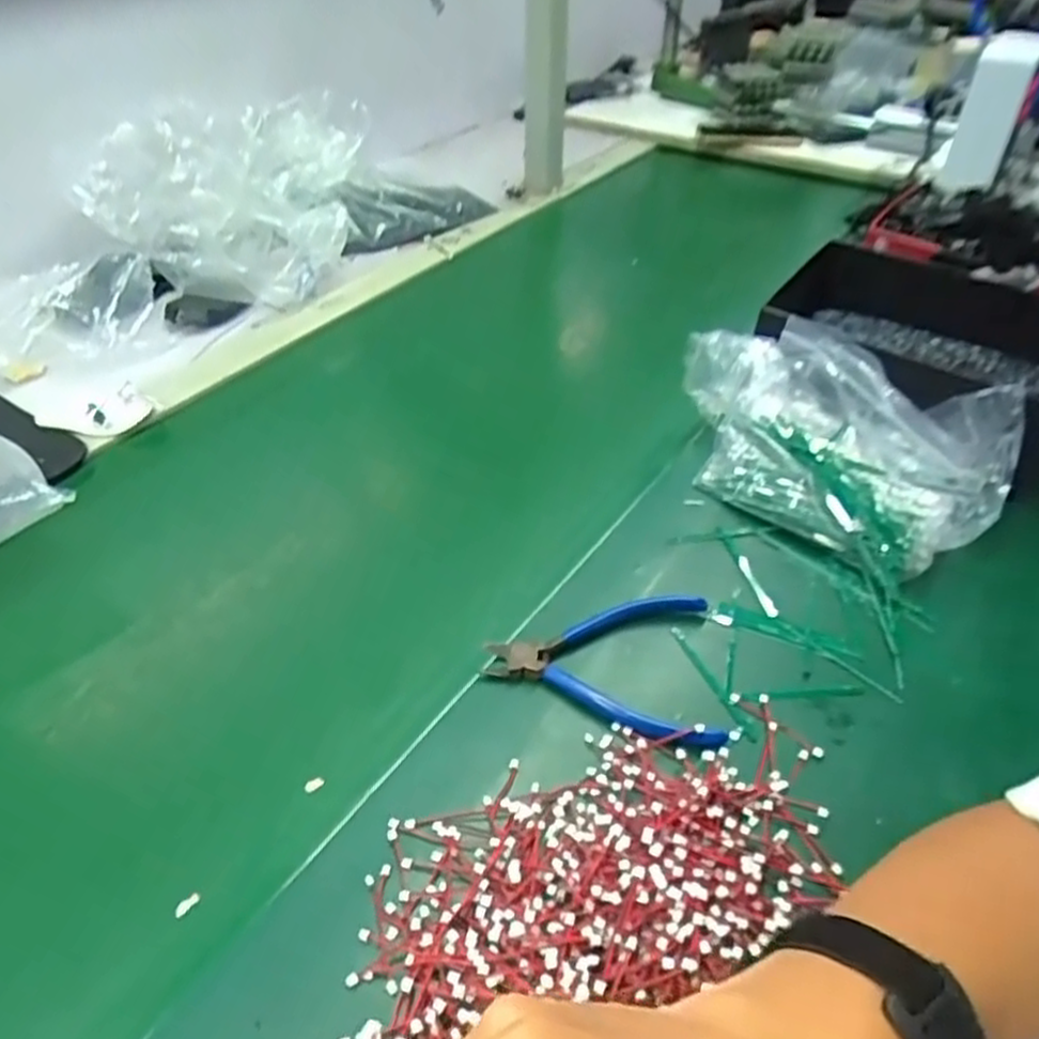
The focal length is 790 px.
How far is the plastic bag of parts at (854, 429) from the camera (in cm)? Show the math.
Edge pixels: (682, 387), (1010, 489)
Actual size ≈ 24.7 cm
Size in the image = √((1010 - 682)² + (489 - 387)²) = 343 px
Depth = focal length · actual size / size in the image = 790 · 24.7 / 343 = 56.9 cm
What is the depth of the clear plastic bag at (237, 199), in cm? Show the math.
Edge pixels: (76, 201), (341, 201)
Actual size ≈ 29.6 cm
Size in the image = 341 - 76 = 265 px
Depth = focal length · actual size / size in the image = 790 · 29.6 / 265 = 88.2 cm
